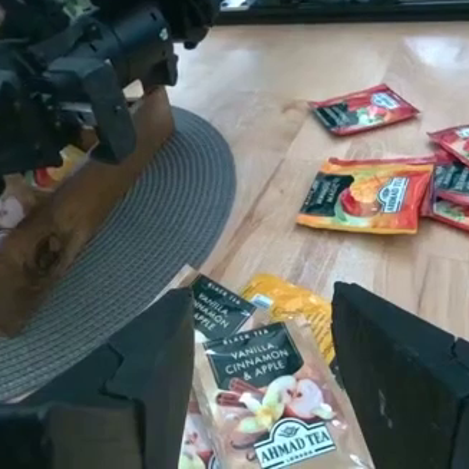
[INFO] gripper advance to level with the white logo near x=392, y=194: 18.4 cm
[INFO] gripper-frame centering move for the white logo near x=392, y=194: Right by 10.0 cm, down by 3.2 cm
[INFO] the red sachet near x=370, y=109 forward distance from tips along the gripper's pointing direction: 30.8 cm
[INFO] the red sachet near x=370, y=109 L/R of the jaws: Right
